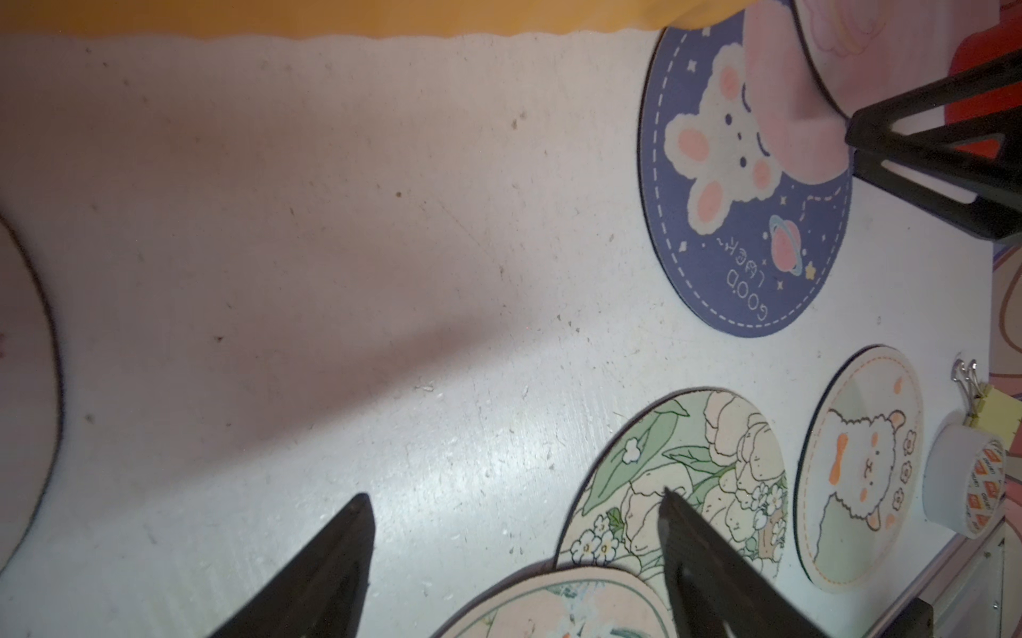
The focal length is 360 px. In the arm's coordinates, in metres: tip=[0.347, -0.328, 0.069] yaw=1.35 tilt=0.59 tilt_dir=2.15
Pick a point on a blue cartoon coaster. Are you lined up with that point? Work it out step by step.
Blue cartoon coaster: pixel (743, 151)
Going straight down, the gripper lands at: (455, 443)
Error right in the picture ≈ 0.156 m
Error up in the picture ≈ 0.126 m
Picture right, in the arm's axes = (cos(yaw), sin(yaw)) = (cos(1.35), sin(1.35)) = (0.219, 0.976)
Picture up, in the arm's axes = (-sin(yaw), cos(yaw)) = (-0.976, 0.219)
Move = error right · picture right + error up · picture up = 0.156 · (0.219, 0.976) + 0.126 · (-0.976, 0.219) = (-0.089, 0.180) m
Goal = tip + move = (0.347, -0.328) + (-0.089, 0.180) = (0.258, -0.148) m
Distance to move = √((-0.089)² + 0.180²) = 0.201 m
Lined up (within 0.02 m)? 0.201 ≥ 0.02, so no
